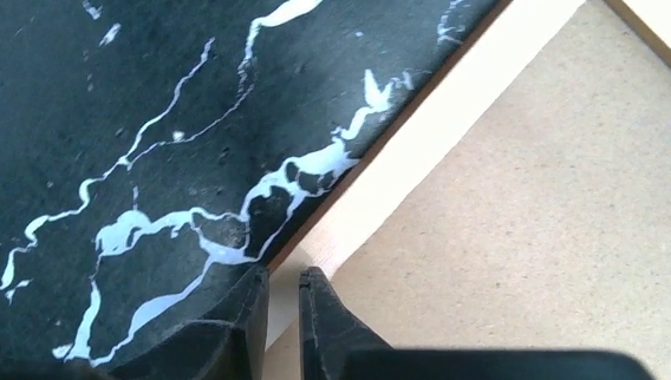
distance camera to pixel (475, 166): 15.9 centimeters
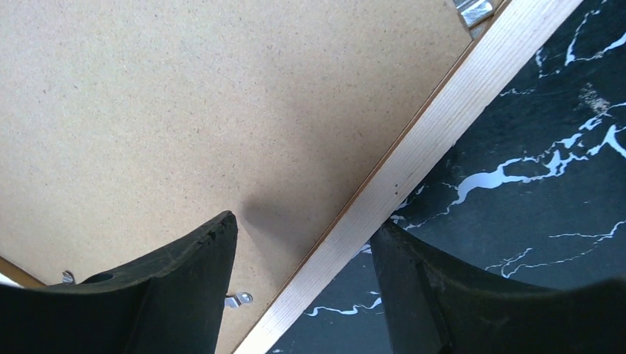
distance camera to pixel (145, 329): 6.5 centimeters
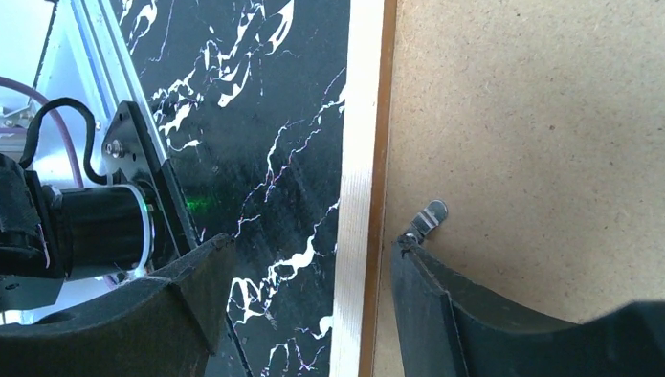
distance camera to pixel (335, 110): 18.6 centimeters
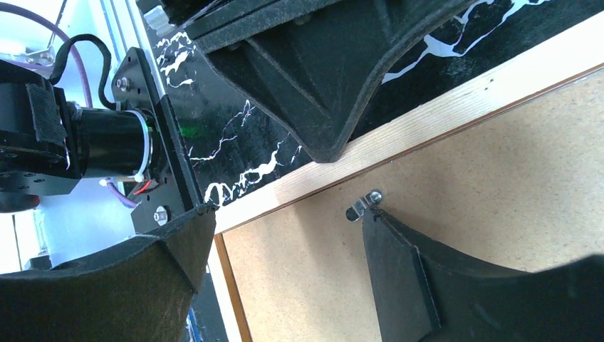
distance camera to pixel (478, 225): 12.5 centimeters
